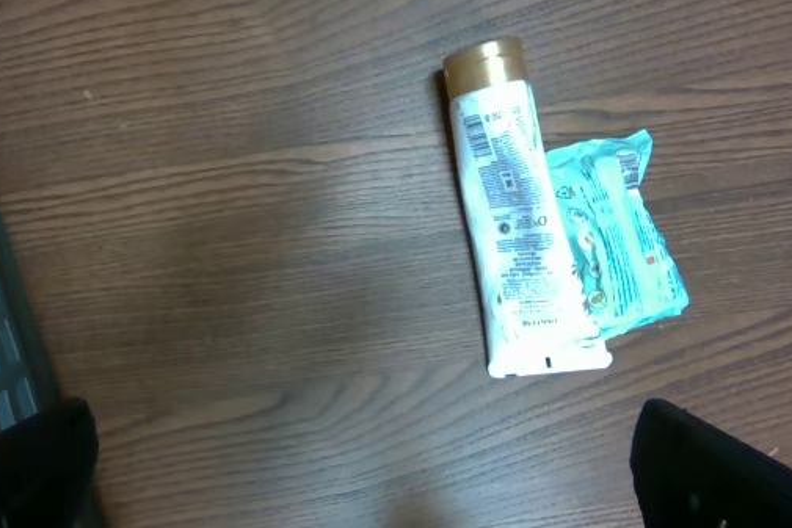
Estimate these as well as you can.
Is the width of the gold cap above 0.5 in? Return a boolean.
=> true
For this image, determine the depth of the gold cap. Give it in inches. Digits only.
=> 11.5
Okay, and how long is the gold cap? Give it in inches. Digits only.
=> 1.8
